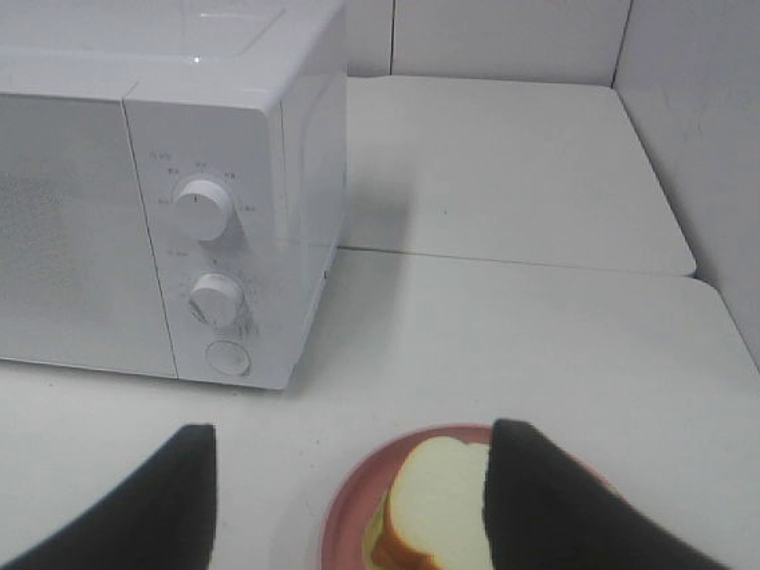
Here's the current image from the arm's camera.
In camera coordinates, the microwave seen at <134, 160> has a depth of 17.3 inches.
Side to side, the width of the round button seen at <204, 201> is about 1.4 inches.
The distance separating the round button seen at <204, 201> and the microwave seen at <134, 160> is roughly 2.2 inches.
The estimated depth of the round button seen at <204, 201> from the camera is 16.9 inches.
